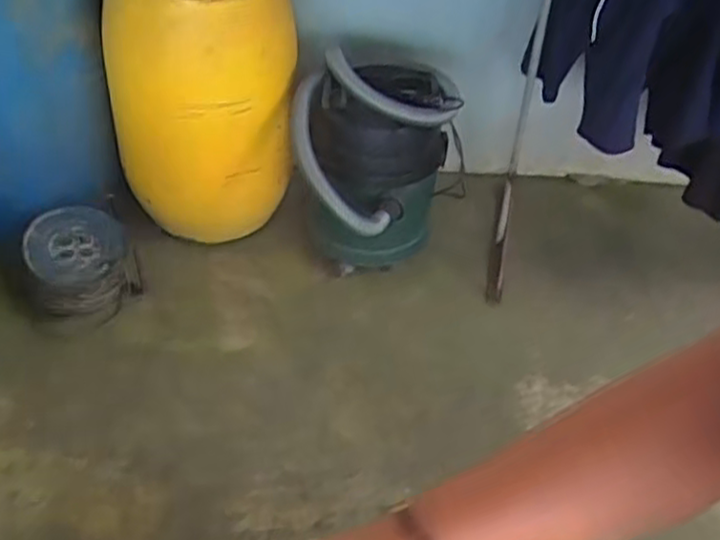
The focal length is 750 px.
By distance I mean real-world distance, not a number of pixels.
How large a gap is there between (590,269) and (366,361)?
0.70 meters

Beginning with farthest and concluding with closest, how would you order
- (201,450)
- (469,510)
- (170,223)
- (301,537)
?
(170,223) > (201,450) > (301,537) > (469,510)

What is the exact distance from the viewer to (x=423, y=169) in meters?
1.92

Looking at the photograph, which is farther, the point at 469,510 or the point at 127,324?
the point at 127,324

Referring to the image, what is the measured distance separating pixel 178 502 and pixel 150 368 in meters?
0.36

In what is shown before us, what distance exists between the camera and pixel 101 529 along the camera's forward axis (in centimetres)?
150.4

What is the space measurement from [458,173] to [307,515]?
1024mm

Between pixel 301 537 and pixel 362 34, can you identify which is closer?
pixel 301 537

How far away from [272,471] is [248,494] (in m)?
0.09

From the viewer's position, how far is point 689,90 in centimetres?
169.5

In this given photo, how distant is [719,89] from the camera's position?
1.64 m

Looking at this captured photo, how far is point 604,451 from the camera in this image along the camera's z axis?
1.611ft

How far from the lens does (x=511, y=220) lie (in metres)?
2.09

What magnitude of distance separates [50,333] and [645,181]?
5.772ft

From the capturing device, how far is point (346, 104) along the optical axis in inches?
71.80

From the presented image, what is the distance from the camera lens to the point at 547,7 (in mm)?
1749

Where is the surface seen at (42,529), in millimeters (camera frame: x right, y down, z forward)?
(-625, 512, 1471)

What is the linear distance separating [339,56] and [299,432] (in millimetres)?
897

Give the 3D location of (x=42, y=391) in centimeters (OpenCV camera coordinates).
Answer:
(-71.9, 27.6, 169.4)

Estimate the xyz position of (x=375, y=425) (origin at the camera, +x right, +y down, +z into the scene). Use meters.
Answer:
(0.036, 0.354, 1.707)

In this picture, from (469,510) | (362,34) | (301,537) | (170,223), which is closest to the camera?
(469,510)

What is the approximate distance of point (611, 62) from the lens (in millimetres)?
1683

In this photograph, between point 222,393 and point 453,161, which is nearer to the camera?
point 222,393
